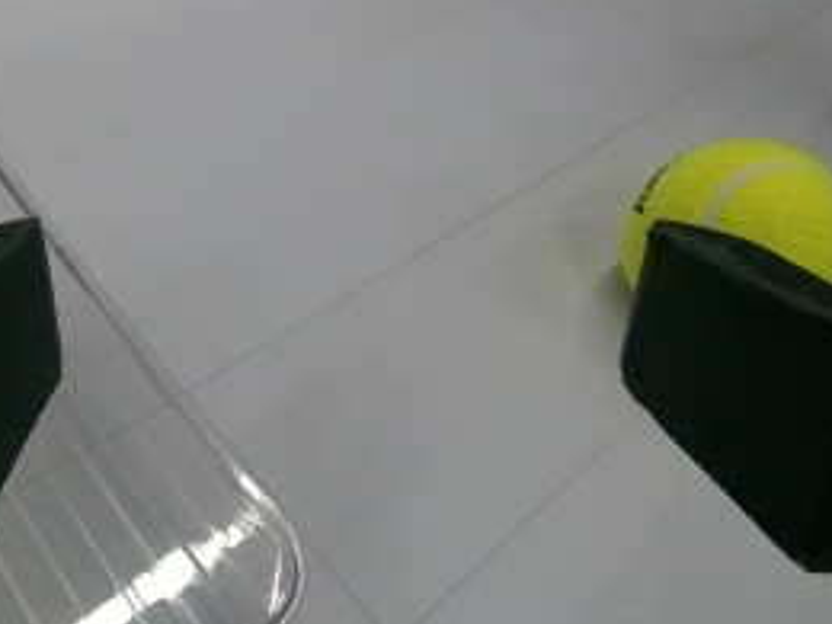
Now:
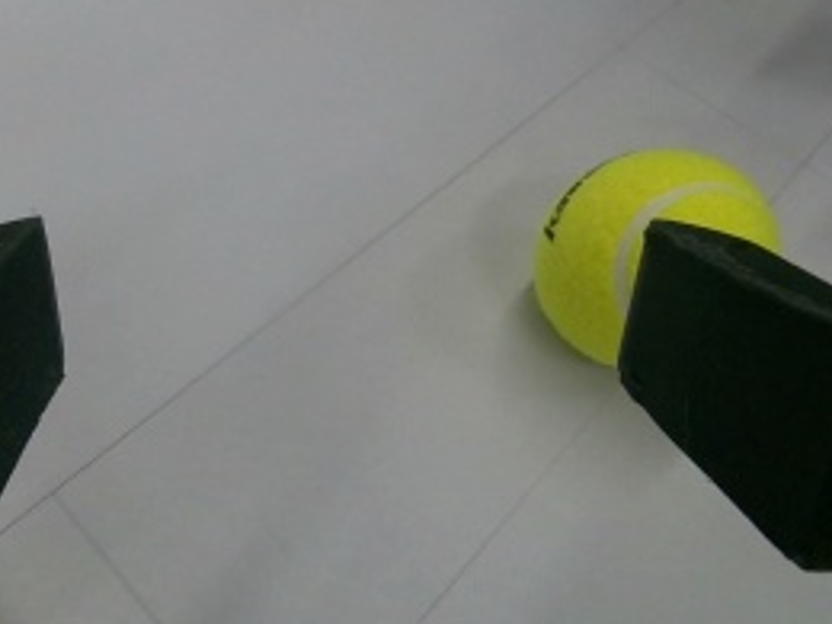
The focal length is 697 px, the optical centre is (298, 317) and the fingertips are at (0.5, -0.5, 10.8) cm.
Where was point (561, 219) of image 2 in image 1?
[651, 194]
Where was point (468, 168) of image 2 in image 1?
[555, 171]
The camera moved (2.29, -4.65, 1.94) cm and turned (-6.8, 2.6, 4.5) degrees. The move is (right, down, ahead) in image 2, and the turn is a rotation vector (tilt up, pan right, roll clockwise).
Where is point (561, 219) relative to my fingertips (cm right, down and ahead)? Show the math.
In image 1: (651, 194)
Lens distortion: small
Corrected for the turn = (651, 194) rotated by (6.8, -2.6, -4.5) degrees = (608, 83)
Disparity in y = 83 - 219 = -136 px
Pixels from centre = 83 - 317 = -234 px
Depth = (focal length * move down - pixels from centre * move ahead) / disparity = (697 * (-4.65) - (-234) * 1.94) / (-136) = (-3241.05 - (-453.96)) / (-136) = -2787.09 / (-136) = 20.5 cm
Right of the camera = (x - centre x) * depth / focal length = (561 - 298) * 20.5 / 697 = 7.7 cm
Down from the camera = (y - centre y) * depth / focal length = (219 - 317) * 20.5 / 697 = -2.9 cm
Offset = (right, down, depth) - fingertips = (7.7, -2.9, 20.5) - (0.5, -0.5, 10.8) = (7.2, -2.4, 9.7) cm
Between the fingers? no
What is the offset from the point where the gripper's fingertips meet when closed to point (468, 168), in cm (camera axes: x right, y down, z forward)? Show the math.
In image 1: (555, 171)
Lens distortion: small
Corrected for the turn = (555, 171) rotated by (6.8, -2.6, -4.5) degrees = (512, 66)
Disparity in y = 66 - 168 = -102 px
Pixels from centre = 66 - 317 = -251 px
Depth = (focal length * move down - pixels from centre * move ahead) / disparity = (697 * (-4.65) - (-251) * 1.94) / (-102) = (-3241.05 - (-486.94)) / (-102) = -2754.11 / (-102) = 27.0 cm
Right of the camera = (x - centre x) * depth / focal length = (468 - 298) * 27.0 / 697 = 6.6 cm
Down from the camera = (y - centre y) * depth / focal length = (168 - 317) * 27.0 / 697 = -5.8 cm
Offset = (right, down, depth) - fingertips = (6.6, -5.8, 27.0) - (0.5, -0.5, 10.8) = (6.1, -5.3, 16.2) cm
Between the fingers? no
